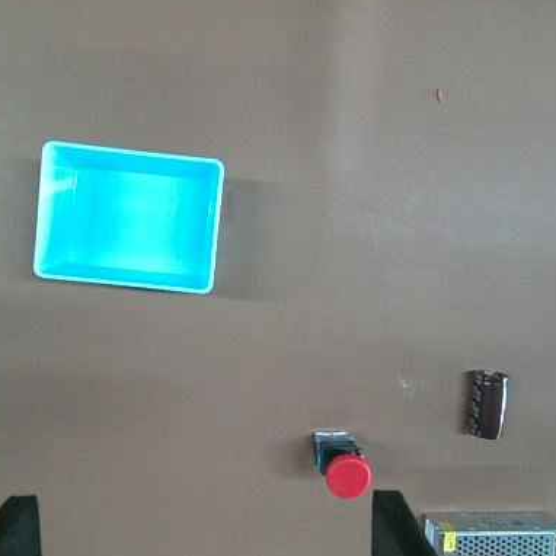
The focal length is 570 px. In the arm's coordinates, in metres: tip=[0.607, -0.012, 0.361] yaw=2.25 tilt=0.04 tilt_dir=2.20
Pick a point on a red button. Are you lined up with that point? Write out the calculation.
Red button: pixel (348, 476)
Spot straight below the gripper: (216, 324)
Offset right in the image ≈ 0.108 m
Offset up in the image ≈ -0.122 m
Image right, in the arm's axes = (cos(yaw), sin(yaw)) = (cos(2.25), sin(2.25)) = (-0.628, 0.778)
Image up, in the arm's axes = (-sin(yaw), cos(yaw)) = (-0.778, -0.628)
Move = offset right · image right + offset up · image up = 0.108 · (-0.628, 0.778) + (-0.122) · (-0.778, -0.628) = (0.027, 0.161) m
Target = tip + move = (0.607, -0.012) + (0.027, 0.161) = (0.634, 0.149) m
Length of the move = √(0.027² + 0.161²) = 0.163 m
Lined up (within 0.02 m)? 0.163 ≥ 0.02, so no
